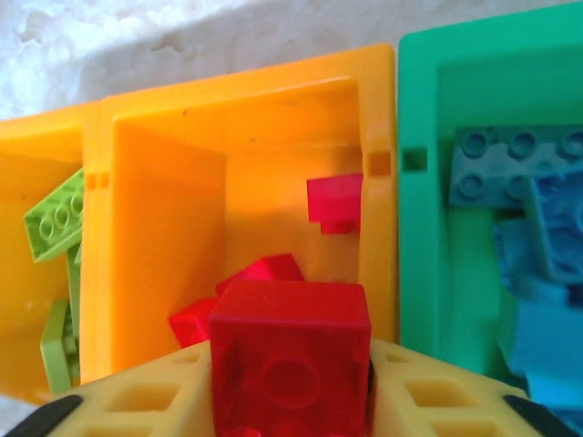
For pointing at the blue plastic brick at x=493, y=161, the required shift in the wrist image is up.
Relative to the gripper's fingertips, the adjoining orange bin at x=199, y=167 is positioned 4.8 cm left, 1.7 cm up and 11.2 cm forward.
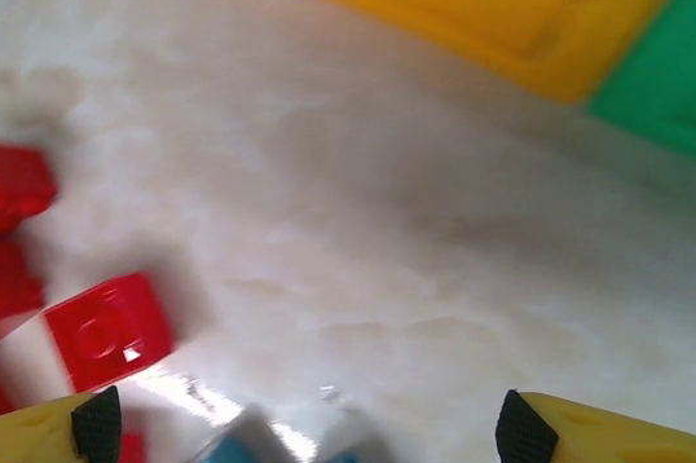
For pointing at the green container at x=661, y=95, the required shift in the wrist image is up.
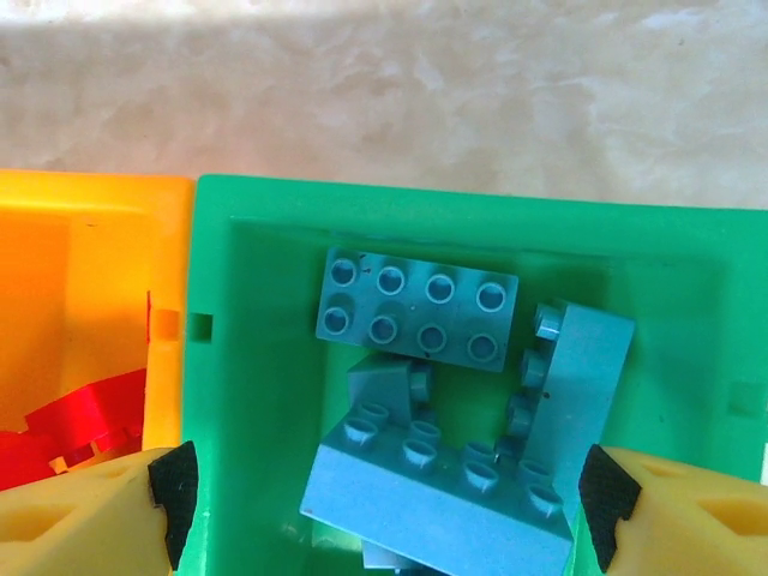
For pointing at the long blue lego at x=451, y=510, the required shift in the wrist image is down.
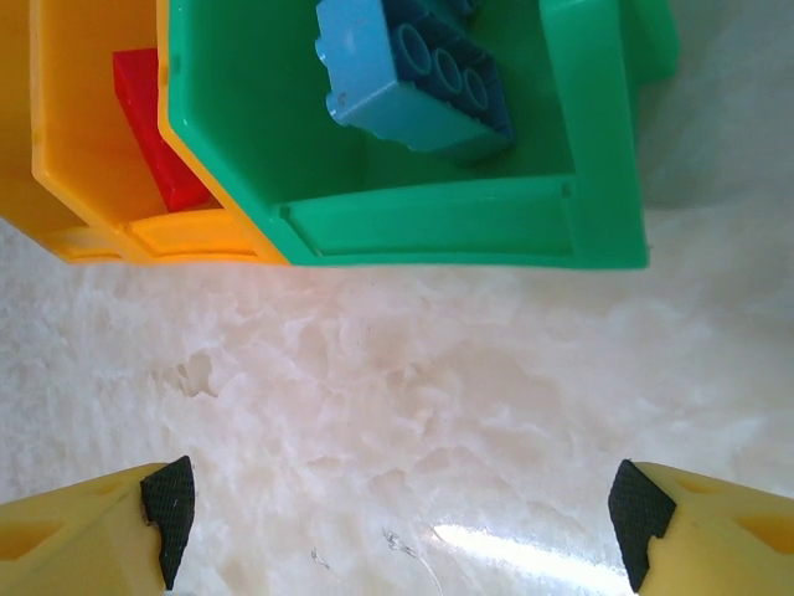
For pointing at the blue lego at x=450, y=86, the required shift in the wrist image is up.
